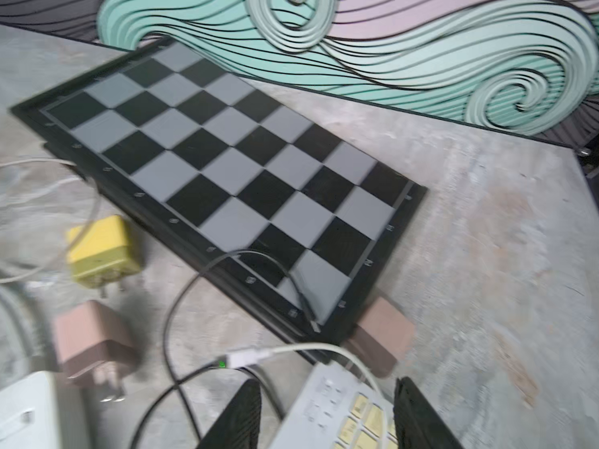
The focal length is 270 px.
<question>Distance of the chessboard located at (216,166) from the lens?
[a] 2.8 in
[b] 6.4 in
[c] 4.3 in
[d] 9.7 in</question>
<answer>d</answer>
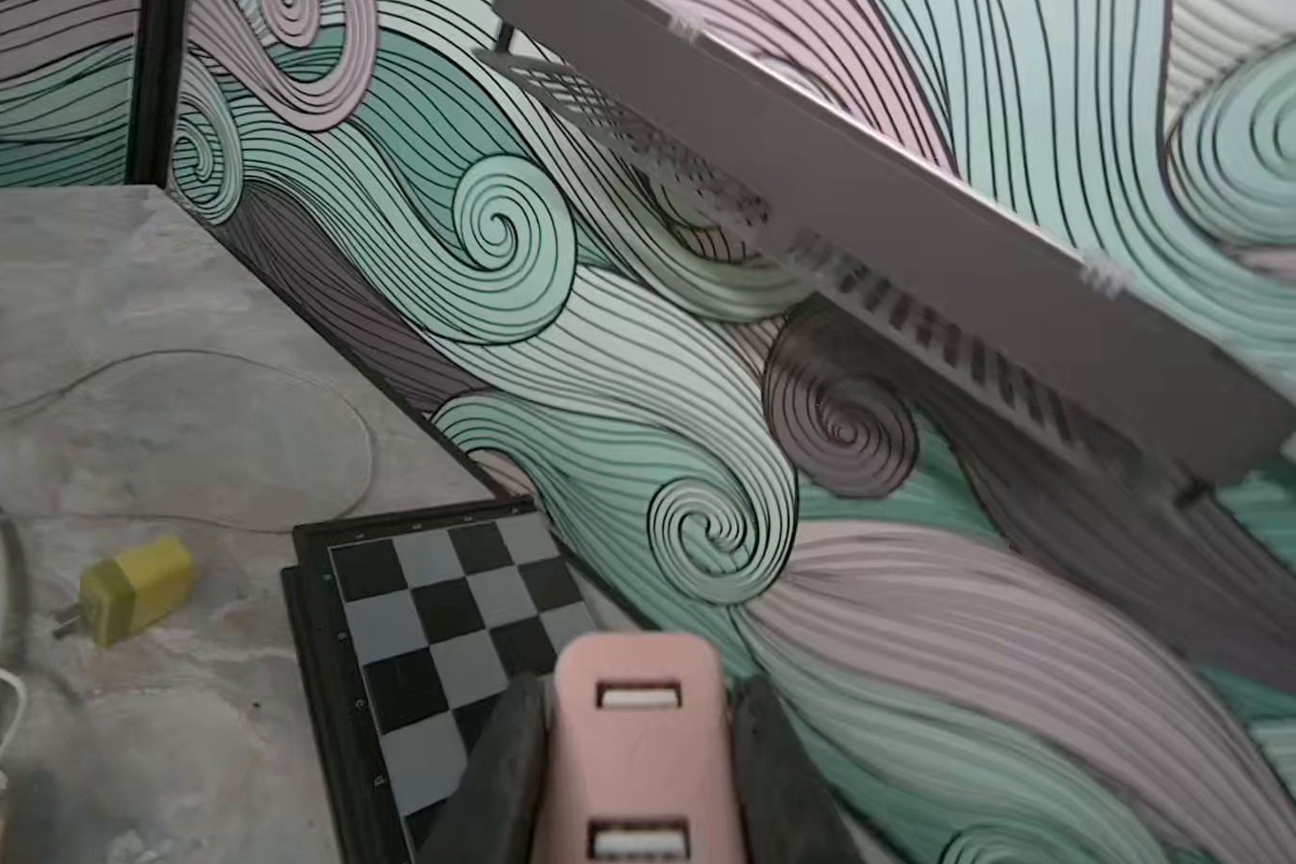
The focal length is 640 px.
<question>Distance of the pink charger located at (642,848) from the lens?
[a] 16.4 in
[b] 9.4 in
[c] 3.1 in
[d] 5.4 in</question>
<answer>c</answer>
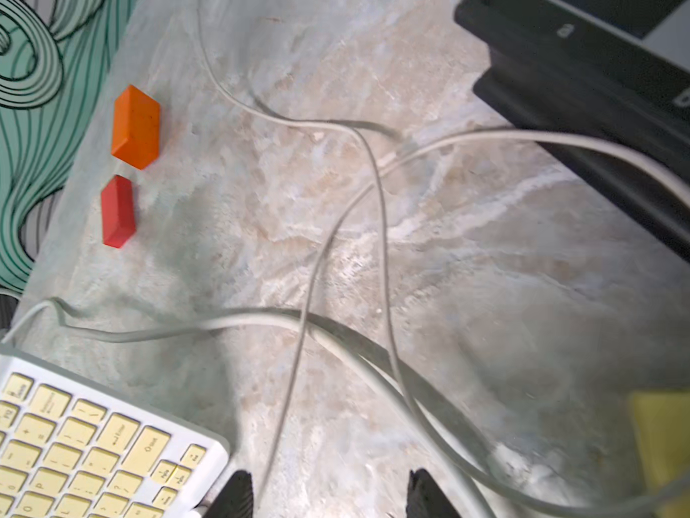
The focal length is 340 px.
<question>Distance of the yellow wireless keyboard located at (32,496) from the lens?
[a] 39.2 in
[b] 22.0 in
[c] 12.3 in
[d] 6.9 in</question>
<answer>d</answer>
